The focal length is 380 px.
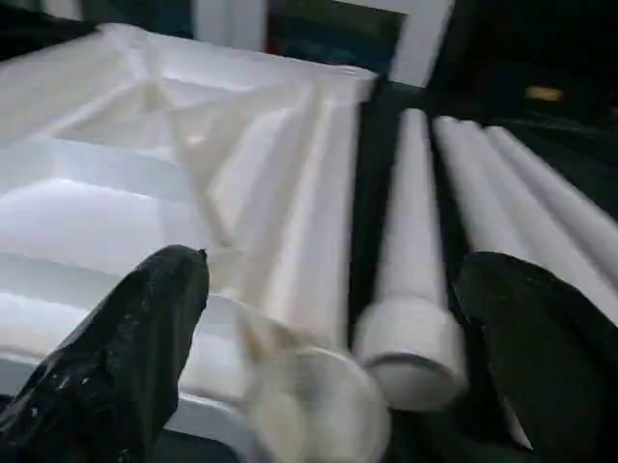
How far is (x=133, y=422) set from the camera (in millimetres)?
62

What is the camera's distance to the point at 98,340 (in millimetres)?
59

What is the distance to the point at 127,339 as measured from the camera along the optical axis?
0.060 metres

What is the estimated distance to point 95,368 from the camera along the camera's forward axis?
0.179 feet

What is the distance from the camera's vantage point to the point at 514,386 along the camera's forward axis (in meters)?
0.077

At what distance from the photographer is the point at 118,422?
58 millimetres

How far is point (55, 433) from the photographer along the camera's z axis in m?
0.050

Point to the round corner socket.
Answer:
(314, 405)

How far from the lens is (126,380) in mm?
59
